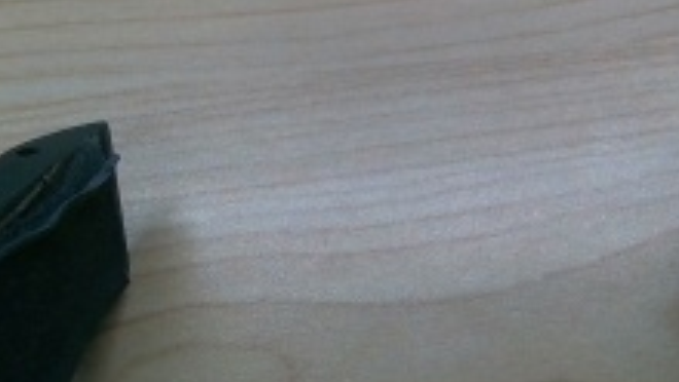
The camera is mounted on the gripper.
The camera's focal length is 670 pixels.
### From the camera, how far is the surface at (16, 291)?
(A) 7.1cm (B) 11.4cm (C) 2.8cm (D) 4.4cm
(A) 7.1cm

### What is the depth value of the surface at (473, 331)?
(A) 10.4cm (B) 22.5cm
(A) 10.4cm

### How far does the surface at (399, 106) lie from the point of view of this shot?
(A) 38.8cm (B) 21.5cm (C) 11.9cm
(C) 11.9cm

### Can you tell how far the surface at (624, 44) is from the camera?
(A) 12.0cm (B) 23.6cm
(A) 12.0cm

### What depth would a depth sensor at the camera report for the surface at (322, 244)?
(A) 5.2cm (B) 1.1cm (C) 2.4cm (D) 11.0cm
(D) 11.0cm

### Can you tell how far the surface at (405, 47) is from the camera?
(A) 2.6cm (B) 5.6cm (C) 12.3cm (D) 26.8cm
(C) 12.3cm

